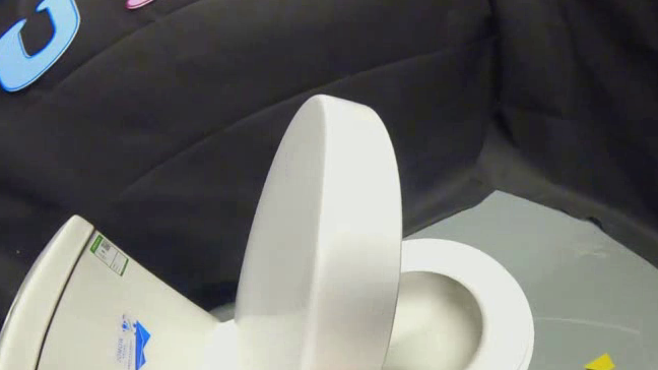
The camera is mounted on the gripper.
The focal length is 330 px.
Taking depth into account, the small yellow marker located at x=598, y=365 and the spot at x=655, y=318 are 0.24 m apart.
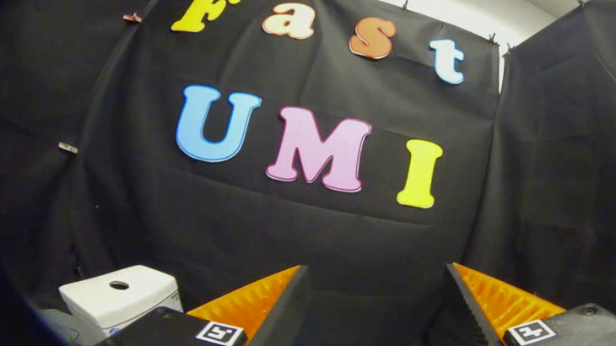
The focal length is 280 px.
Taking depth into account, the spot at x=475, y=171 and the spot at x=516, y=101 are 0.45 m apart.
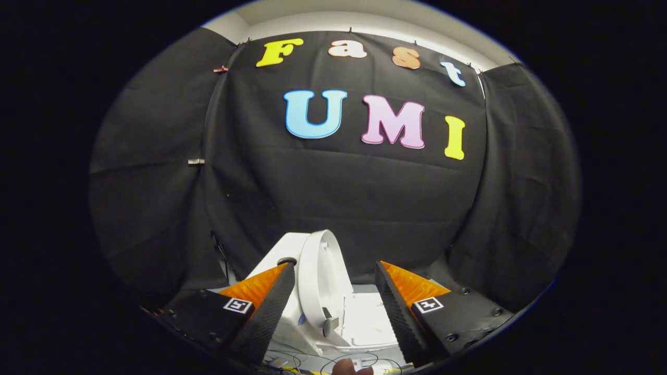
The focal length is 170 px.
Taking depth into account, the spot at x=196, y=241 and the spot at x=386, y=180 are 1.21 m apart.
